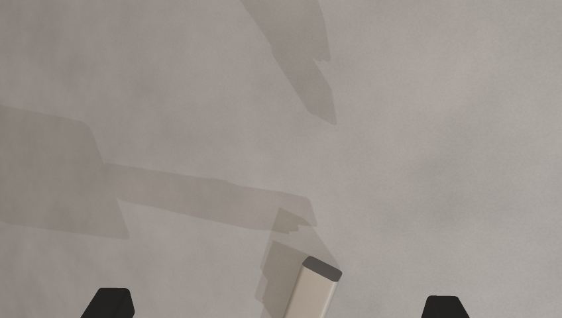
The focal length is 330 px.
**Question:** The plug at <313, 289> is how far from the camera?
**Answer:** 151 millimetres.

**Question:** what's the real distance the point at <491, 7> to the plug at <313, 289>
**Answer:** 139 millimetres.

**Question:** Are the camera and the point at <430, 110> more than 300 millimetres apart? Write 1 for yes and 0 for no.
**Answer:** 0

**Question:** Measured from the camera, is the point at <395, 198> farther than the point at <122, 139>? Write 1 for yes and 0 for no.
**Answer:** 0

**Question:** Between the point at <326, 84> and the point at <83, 74>, which is further from where the shot was taken?
**Answer:** The point at <83, 74>.

**Question:** How far is the point at <527, 308> from where the picture was taken?
**Answer:** 130 millimetres.

**Question:** Camera distance of the point at <491, 7>?
**Answer:** 127 millimetres.

**Question:** How much distance lies between the point at <430, 110> and the point at <527, 308>, point to point?
**Answer:** 87 millimetres.

